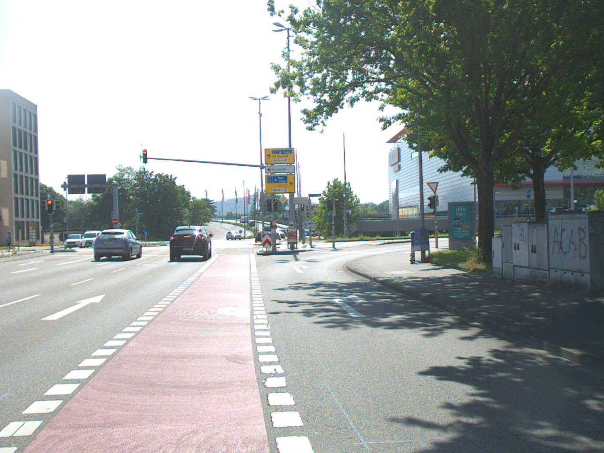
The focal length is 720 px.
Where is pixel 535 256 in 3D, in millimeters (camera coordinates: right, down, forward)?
(5671, 702, 16999)

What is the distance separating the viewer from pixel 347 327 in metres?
11.1

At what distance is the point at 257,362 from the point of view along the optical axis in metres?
8.33

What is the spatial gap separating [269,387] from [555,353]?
12.4 ft

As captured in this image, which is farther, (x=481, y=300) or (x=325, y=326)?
(x=481, y=300)

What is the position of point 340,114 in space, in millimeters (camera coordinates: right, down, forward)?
(1443, -3987, 26699)

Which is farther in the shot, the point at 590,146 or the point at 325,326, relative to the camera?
the point at 590,146

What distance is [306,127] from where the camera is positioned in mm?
26586

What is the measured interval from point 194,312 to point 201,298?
2940 millimetres

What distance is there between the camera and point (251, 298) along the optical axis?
16.2 meters

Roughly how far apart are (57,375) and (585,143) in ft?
99.3

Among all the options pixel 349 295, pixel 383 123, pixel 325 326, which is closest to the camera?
pixel 325 326

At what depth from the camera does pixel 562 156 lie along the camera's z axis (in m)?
33.0

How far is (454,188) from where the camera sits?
140 ft

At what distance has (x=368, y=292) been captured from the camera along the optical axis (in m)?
17.9

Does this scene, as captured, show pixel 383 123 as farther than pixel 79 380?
Yes

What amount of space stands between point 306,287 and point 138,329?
8987 mm

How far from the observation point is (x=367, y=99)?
25.4 metres

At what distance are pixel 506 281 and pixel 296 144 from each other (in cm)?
2999

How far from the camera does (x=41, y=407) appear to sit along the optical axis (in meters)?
6.31

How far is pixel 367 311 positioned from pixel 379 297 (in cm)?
294

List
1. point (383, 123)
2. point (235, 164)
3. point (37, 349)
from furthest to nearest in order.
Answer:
point (235, 164)
point (383, 123)
point (37, 349)

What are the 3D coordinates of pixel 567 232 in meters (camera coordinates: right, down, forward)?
(5.81, 0.13, 15.29)
